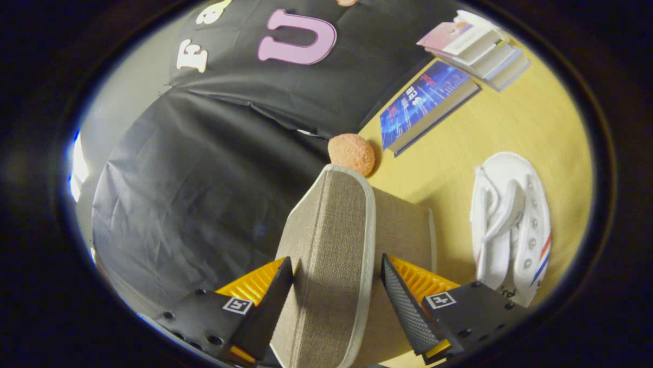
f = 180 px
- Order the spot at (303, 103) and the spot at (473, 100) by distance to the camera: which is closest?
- The spot at (473, 100).
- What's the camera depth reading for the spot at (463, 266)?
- 15.1 cm.
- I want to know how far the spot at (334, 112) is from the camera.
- 76.4 cm.
